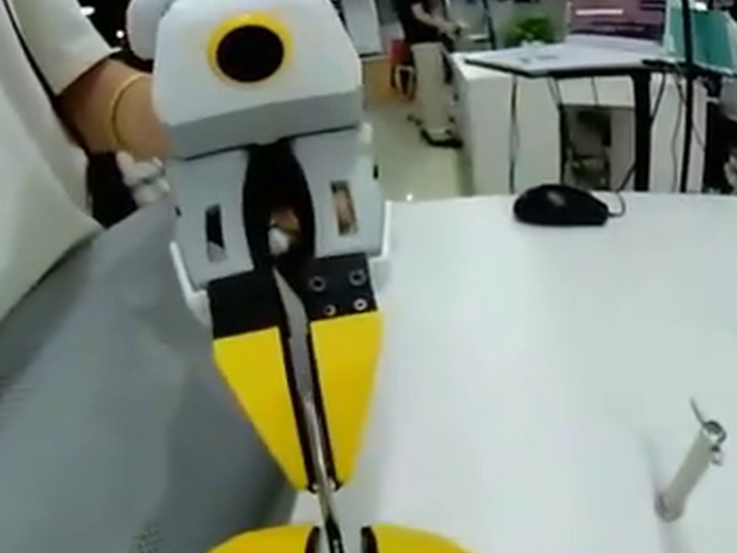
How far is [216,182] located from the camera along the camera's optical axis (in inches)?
6.16

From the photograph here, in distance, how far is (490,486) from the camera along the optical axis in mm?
213

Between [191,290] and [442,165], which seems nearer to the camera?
[191,290]

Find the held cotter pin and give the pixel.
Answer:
[330,522]

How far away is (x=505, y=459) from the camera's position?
0.742ft

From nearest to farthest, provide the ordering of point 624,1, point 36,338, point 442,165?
point 36,338 < point 624,1 < point 442,165

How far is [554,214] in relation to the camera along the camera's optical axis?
0.453m

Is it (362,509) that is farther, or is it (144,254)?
(144,254)

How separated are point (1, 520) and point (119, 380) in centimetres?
10.3

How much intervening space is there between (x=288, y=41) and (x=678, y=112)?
208.2cm

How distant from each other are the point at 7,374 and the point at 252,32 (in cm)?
18.3

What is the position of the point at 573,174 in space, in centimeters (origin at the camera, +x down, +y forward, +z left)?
(-60.2, 232.0, -116.3)

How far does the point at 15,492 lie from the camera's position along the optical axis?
0.450 ft

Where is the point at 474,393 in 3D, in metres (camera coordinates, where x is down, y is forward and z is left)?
(0.073, 0.274, -0.068)

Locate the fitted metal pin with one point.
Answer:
(689,471)

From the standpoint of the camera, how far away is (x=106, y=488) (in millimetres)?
178

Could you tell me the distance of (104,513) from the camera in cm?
17.0

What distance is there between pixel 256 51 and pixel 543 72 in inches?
19.53

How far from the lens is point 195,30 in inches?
4.77
